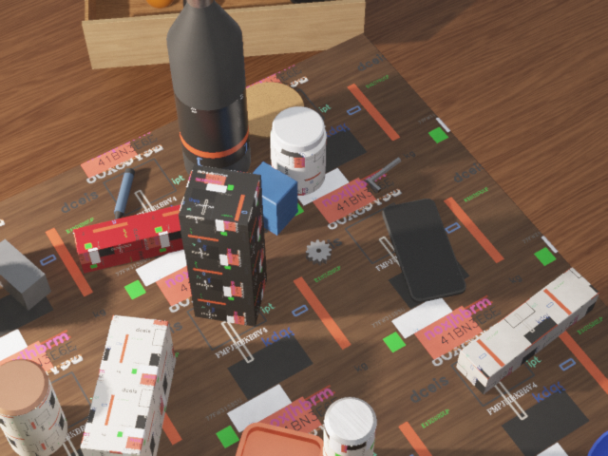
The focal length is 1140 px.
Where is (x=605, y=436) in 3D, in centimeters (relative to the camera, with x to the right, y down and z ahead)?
(33.0, 22.8, 124.9)

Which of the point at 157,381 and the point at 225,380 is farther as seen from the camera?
the point at 225,380

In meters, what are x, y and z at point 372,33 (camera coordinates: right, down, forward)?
(0.175, -0.494, 2.901)

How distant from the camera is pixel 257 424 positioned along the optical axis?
1.282 m

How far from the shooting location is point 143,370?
123.1 centimetres

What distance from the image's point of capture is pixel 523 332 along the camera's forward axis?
51.84 inches

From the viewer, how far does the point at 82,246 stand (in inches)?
54.32

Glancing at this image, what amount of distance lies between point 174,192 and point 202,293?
0.204 metres

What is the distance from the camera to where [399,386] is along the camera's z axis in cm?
132.5

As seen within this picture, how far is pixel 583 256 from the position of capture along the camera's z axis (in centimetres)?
252.3

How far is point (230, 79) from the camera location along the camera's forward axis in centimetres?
132.7

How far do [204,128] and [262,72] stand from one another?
1.467 metres

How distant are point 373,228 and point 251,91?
277mm

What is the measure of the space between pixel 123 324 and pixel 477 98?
5.554 feet

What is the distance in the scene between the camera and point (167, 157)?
59.56 inches

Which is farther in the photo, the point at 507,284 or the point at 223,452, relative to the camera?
the point at 507,284
